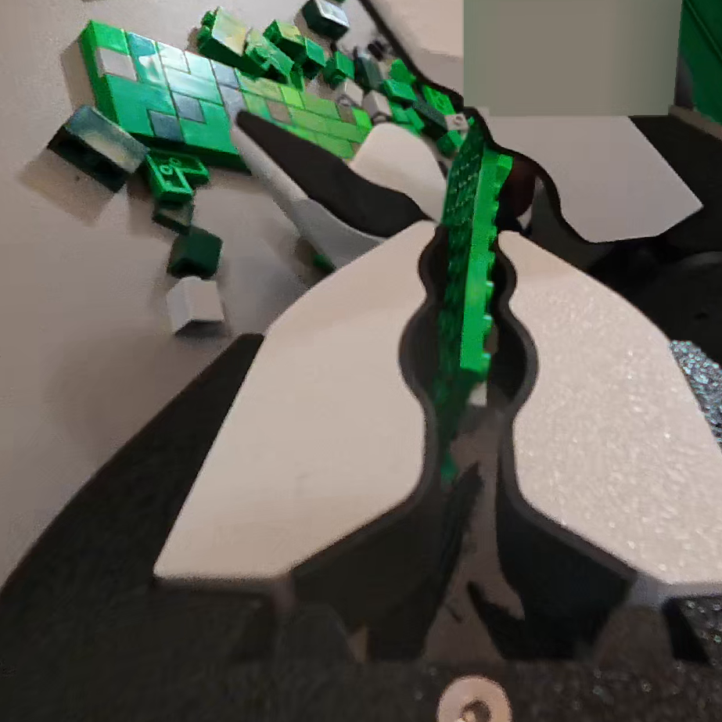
Estimate depth: the surface at (70,380). Report lengths in centimeters. No need to be exact. Return JSON.
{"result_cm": 13}
What's the depth of the surface at (235,91) in this frame, in centimeters? No need to be exact. Return JSON.
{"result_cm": 18}
What's the z-distance of the surface at (107,27) from the camera, in centimeters? No need to be exact. Return JSON.
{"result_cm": 16}
For this image, is the surface at (408,110) less than 50 centimetres away from the camera? Return JSON.
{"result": true}
Which is closer to the camera if you compare the surface at (246,122) and the surface at (190,105)? Return JSON.
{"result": "surface at (246,122)"}
Along the viewing direction, how far away is the surface at (160,5), in centimeters? No need to be exact. Return JSON.
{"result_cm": 18}
